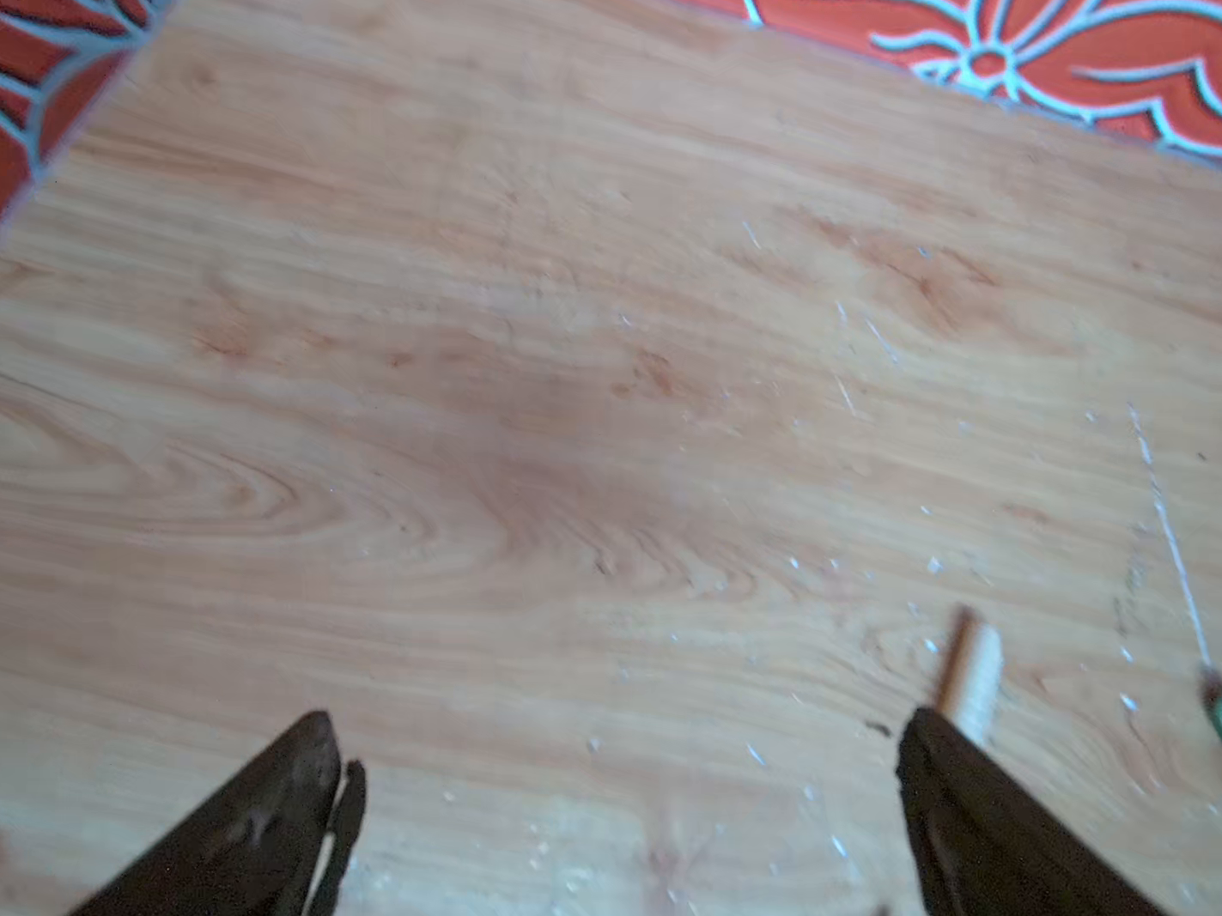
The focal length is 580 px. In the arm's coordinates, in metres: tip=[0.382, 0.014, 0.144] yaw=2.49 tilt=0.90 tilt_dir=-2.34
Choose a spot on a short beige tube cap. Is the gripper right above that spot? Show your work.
Short beige tube cap: at (971, 672)
Where the gripper would land: (561, 717)
Error right in the image ≈ 0.169 m
Error up in the image ≈ 0.014 m
Image right, in the arm's axes = (cos(yaw), sin(yaw)) = (cos(2.49), sin(2.49)) = (-0.795, 0.606)
Image up, in the arm's axes = (-sin(yaw), cos(yaw)) = (-0.606, -0.795)
Move = error right × image right + error up × image up = 0.169 × (-0.795, 0.606) + 0.014 × (-0.606, -0.795) = (-0.143, 0.091) m
Goal = tip + move = (0.382, 0.014) + (-0.143, 0.091) = (0.239, 0.105) m
Length of the move = √((-0.143)² + 0.091²) = 0.169 m
Lined up (within 0.02 m)? 0.169 ≥ 0.02, so no
